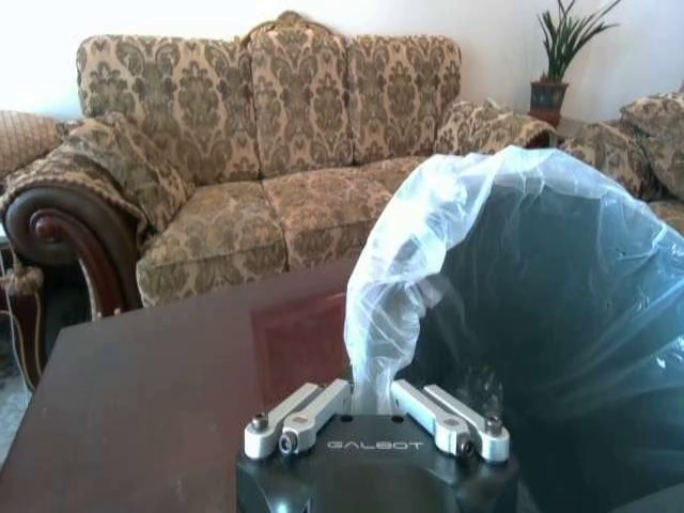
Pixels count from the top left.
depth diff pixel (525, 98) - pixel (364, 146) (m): 0.80
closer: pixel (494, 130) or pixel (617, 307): pixel (617, 307)
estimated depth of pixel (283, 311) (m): 0.87
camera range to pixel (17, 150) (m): 1.35
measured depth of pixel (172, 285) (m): 1.24
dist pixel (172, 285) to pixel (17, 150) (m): 0.77
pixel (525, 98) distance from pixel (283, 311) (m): 2.70
